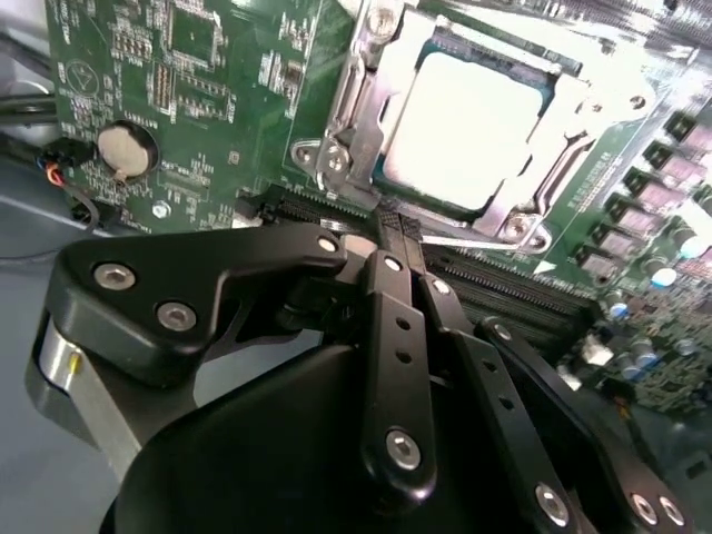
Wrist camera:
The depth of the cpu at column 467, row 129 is 0.140 metres.
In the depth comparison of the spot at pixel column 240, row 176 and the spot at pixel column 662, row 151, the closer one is the spot at pixel column 662, row 151.
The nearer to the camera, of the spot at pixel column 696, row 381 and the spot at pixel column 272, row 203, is the spot at pixel column 272, row 203.
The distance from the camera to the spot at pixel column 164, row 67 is 0.151 metres.
